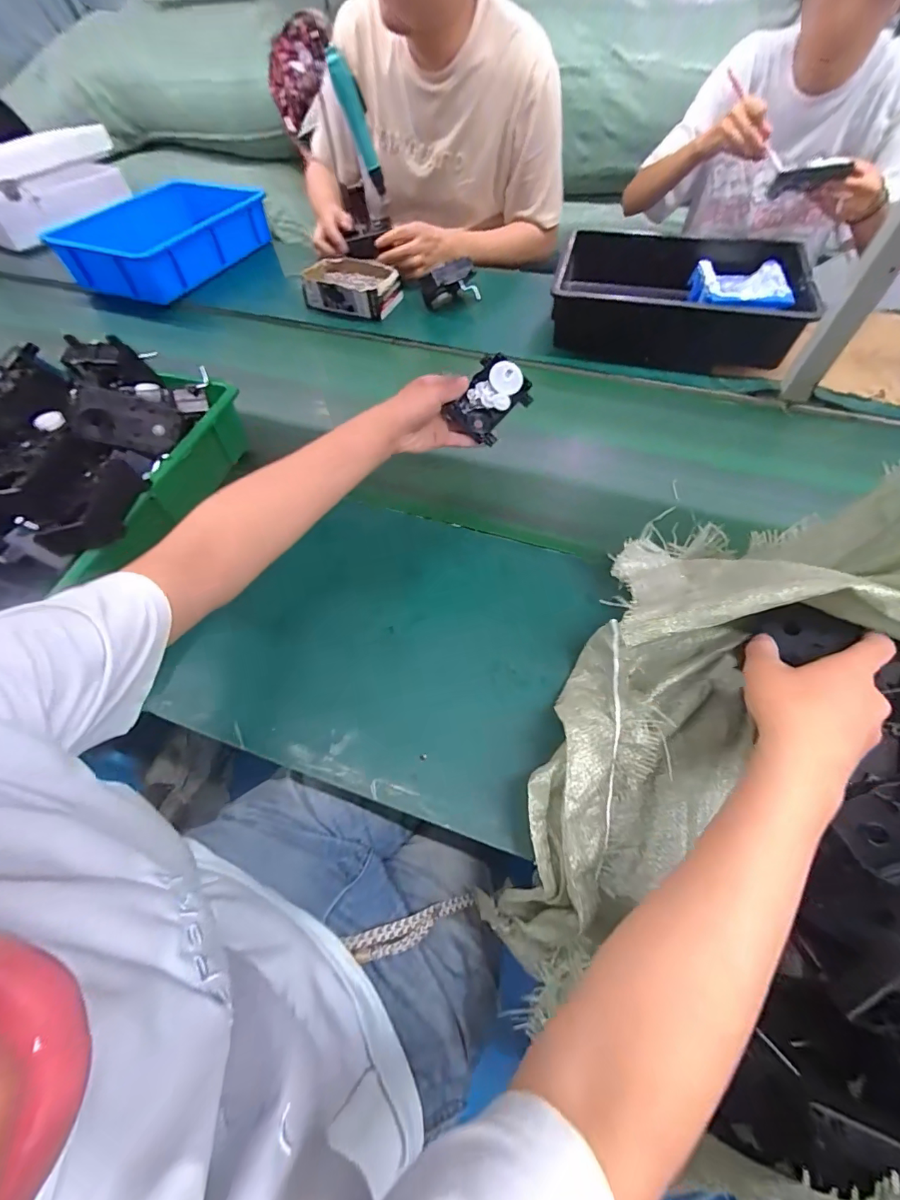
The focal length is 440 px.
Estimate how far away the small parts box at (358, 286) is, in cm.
92.0
